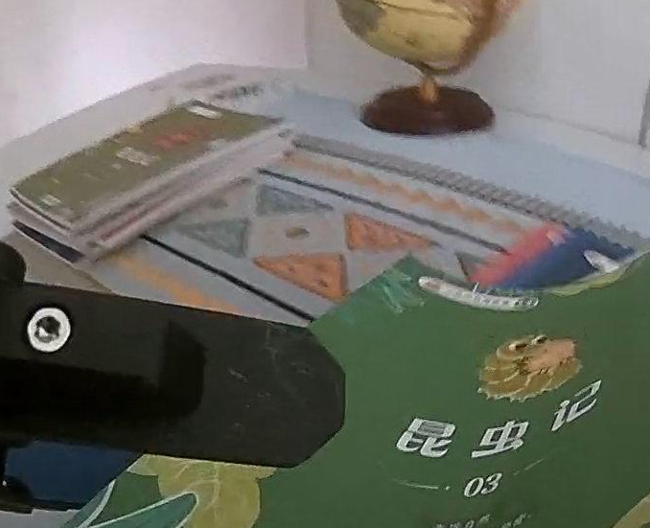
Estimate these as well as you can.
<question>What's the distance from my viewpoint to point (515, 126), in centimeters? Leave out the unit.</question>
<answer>59.9</answer>
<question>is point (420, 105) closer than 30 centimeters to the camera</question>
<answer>no</answer>
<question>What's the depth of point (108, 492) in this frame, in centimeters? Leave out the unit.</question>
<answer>14.1</answer>
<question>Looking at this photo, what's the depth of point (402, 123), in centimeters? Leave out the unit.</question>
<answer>58.6</answer>
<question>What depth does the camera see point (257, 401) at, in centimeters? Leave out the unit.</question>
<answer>7.3</answer>
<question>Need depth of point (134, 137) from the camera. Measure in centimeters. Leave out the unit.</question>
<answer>55.3</answer>
